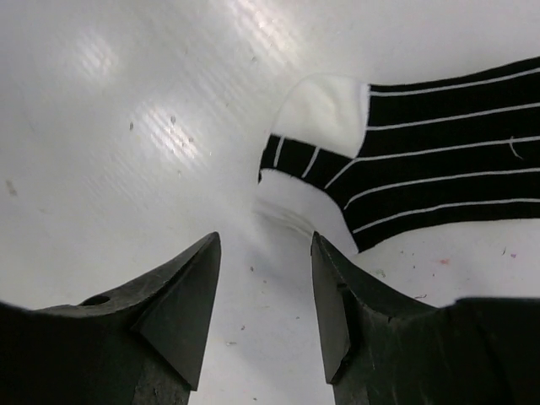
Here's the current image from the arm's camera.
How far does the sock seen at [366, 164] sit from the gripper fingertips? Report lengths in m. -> 0.076 metres
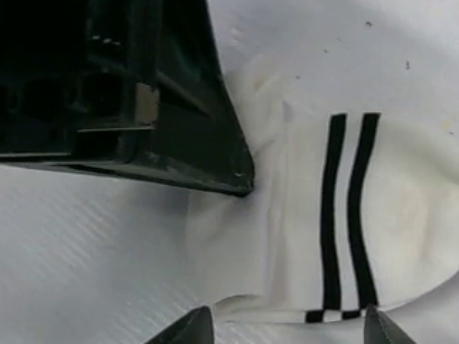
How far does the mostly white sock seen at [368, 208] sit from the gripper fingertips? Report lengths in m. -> 0.085 metres
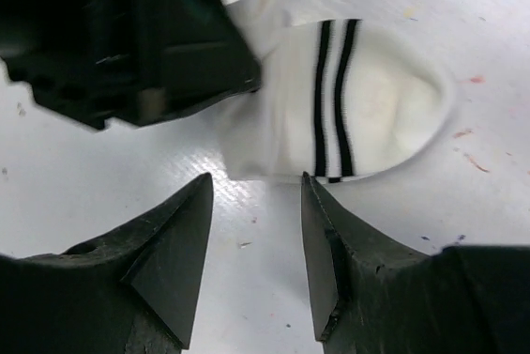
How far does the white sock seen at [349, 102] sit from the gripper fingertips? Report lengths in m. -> 0.072 metres
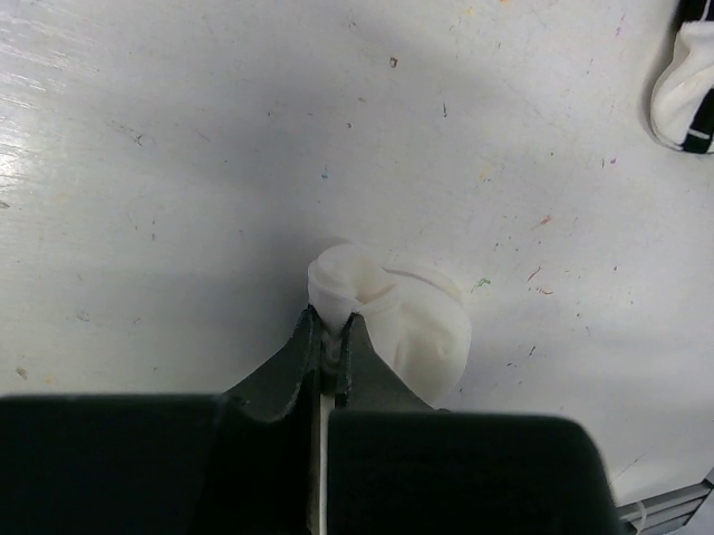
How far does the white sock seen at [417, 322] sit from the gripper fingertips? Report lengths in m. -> 0.041 metres
